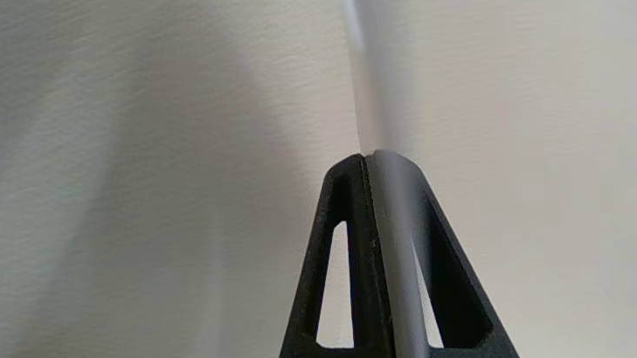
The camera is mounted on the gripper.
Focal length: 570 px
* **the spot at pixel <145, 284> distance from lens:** 0.172 metres
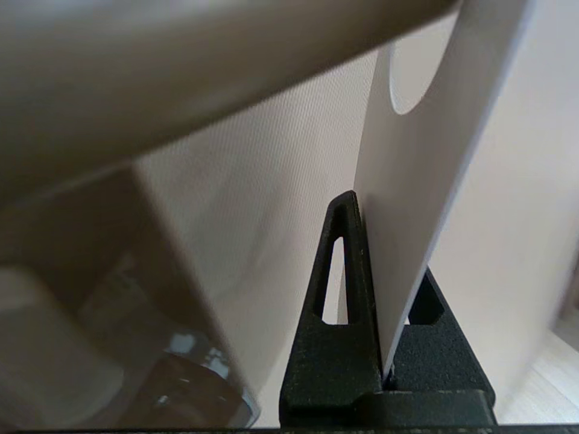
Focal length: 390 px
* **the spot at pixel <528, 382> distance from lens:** 0.914 metres
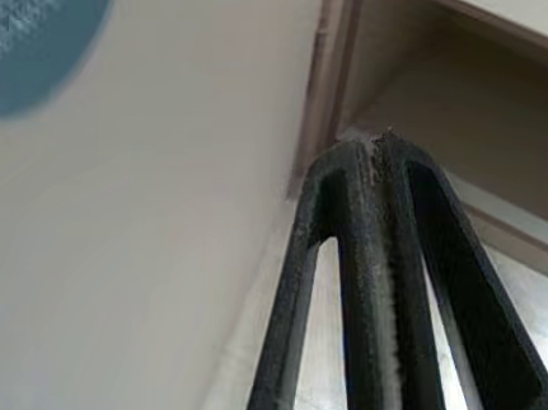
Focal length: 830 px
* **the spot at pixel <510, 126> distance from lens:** 1.512 metres
